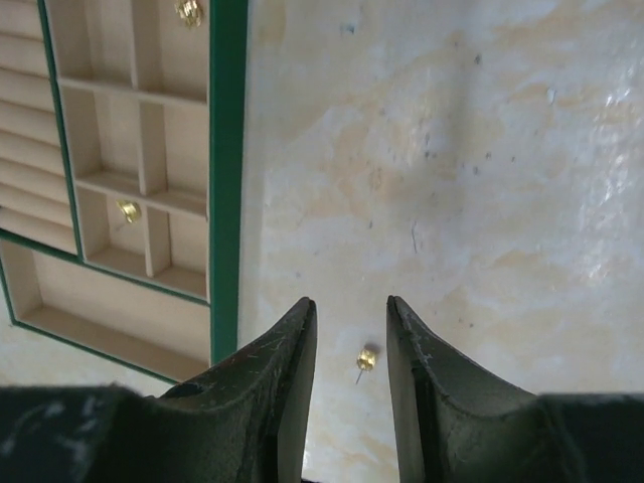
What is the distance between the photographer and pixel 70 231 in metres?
0.26

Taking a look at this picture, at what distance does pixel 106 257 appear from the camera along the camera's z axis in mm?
258

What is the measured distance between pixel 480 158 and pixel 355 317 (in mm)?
104

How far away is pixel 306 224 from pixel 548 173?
0.371 feet

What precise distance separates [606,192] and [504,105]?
0.05 meters

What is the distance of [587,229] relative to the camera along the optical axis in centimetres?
16.9

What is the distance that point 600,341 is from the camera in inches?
7.23

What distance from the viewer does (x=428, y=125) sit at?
17.9cm

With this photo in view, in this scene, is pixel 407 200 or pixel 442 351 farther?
pixel 407 200

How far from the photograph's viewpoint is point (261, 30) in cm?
19.1

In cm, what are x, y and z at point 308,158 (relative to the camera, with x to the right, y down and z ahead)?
(-0.6, -3.9, 20.5)

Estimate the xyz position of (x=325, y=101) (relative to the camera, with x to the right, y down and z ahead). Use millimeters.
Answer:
(2, -62, 192)

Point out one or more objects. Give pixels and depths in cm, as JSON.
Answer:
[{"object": "thin pin", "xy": [366, 358], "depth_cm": 23.3}]

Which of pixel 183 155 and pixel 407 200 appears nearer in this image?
pixel 407 200

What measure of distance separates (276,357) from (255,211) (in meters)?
0.14

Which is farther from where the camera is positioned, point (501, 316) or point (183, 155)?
point (183, 155)

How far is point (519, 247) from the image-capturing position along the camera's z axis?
18.2 cm

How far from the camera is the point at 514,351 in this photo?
20.1cm
